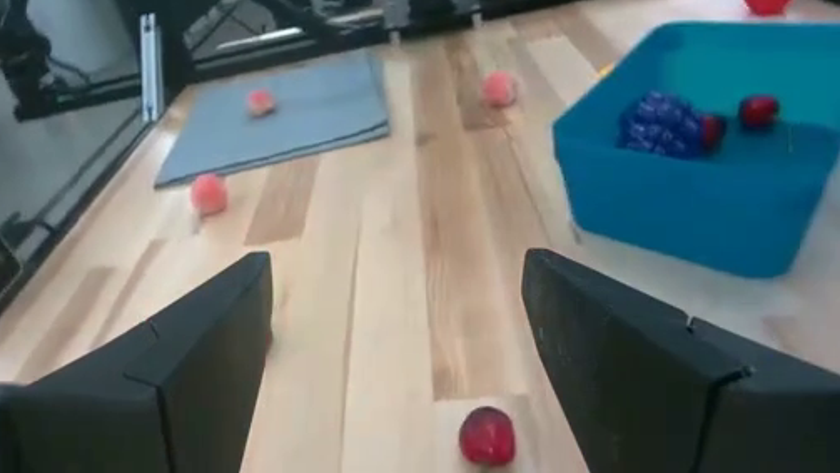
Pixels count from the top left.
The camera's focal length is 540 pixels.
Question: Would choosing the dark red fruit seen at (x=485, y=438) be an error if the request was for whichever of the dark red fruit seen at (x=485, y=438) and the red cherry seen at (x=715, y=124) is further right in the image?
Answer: yes

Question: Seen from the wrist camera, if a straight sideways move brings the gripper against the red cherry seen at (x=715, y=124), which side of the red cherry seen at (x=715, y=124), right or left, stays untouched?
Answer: right

